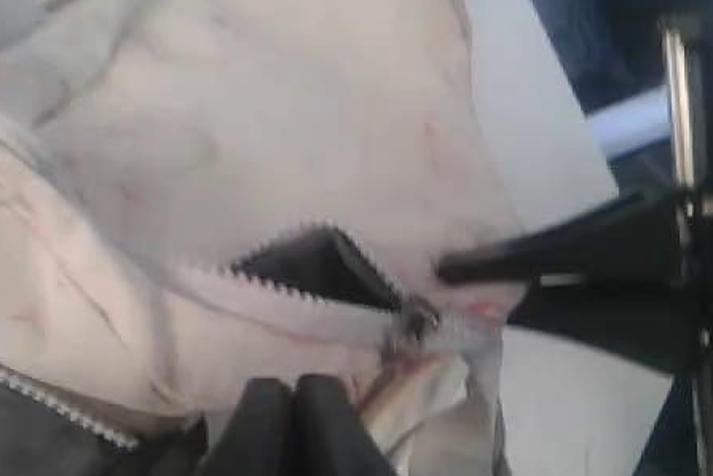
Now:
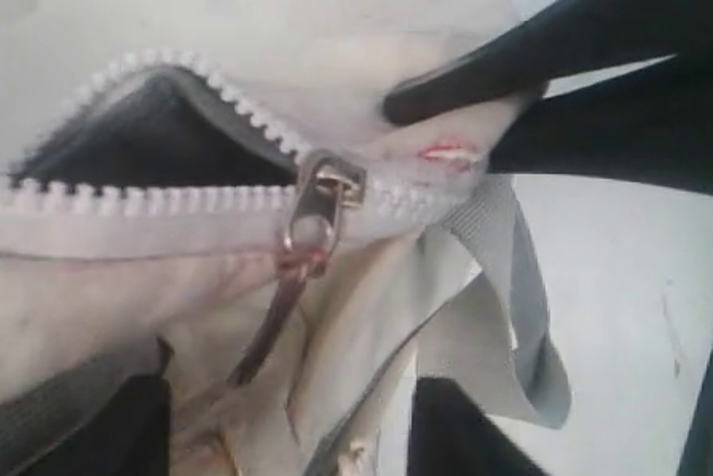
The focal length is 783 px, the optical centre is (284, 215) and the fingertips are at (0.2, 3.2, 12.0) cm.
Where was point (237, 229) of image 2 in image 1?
[368, 333]
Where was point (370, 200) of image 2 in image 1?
[442, 332]
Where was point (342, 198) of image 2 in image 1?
[427, 327]
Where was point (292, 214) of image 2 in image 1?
[399, 331]
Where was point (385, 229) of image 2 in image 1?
[440, 351]
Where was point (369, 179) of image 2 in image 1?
[442, 318]
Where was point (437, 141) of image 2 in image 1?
[478, 301]
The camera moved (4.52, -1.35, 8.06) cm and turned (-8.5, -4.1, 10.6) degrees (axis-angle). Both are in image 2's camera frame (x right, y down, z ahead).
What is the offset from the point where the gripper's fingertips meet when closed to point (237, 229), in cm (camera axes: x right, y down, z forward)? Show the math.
Match in image 1: (368, 333)
Lens distortion: small
Without the rotation = (368, 333) rotated by (8.5, 4.1, -10.6) degrees = (434, 195)
Disparity in x = 434 - 237 = 197 px
Pixels from centre = 434 - 284 = 150 px
Depth = (focal length * move right - pixels from centre * move ahead) / disparity = (783 * 4.52 - 150 * 8.06) / 197 = (3539.16 - 1209) / 197 = 2330.16 / 197 = 11.8 cm
Right of the camera = (x - centre x) * depth / focal length = (237 - 284) * 11.8 / 783 = -0.7 cm
Down from the camera = (y - centre y) * depth / focal length = (229 - 215) * 11.8 / 783 = 0.2 cm
From the fingertips = (right, down, depth) - fingertips = (-0.7, 0.2, 11.8) - (0.2, 3.2, 12.0) = (-0.9, -3.0, -0.2) cm
Would closing now pinch that exact spot? no
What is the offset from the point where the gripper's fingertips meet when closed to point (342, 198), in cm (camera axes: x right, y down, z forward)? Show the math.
Match in image 1: (427, 327)
Lens distortion: small
Without the rotation = (427, 327) rotated by (8.5, 4.1, -10.6) degrees = (492, 178)
Disparity in x = 492 - 342 = 150 px
Pixels from centre = 492 - 284 = 208 px
Depth = (focal length * move right - pixels from centre * move ahead) / disparity = (783 * 4.52 - 208 * 8.06) / 150 = (3539.16 - 1676.48) / 150 = 1862.68 / 150 = 12.4 cm
Right of the camera = (x - centre x) * depth / focal length = (342 - 284) * 12.4 / 783 = 0.9 cm
Down from the camera = (y - centre y) * depth / focal length = (198 - 215) * 12.4 / 783 = -0.3 cm
From the fingertips = (right, down, depth) - fingertips = (0.9, -0.3, 12.4) - (0.2, 3.2, 12.0) = (0.7, -3.5, 0.4) cm
Would closing now pinch that exact spot? no
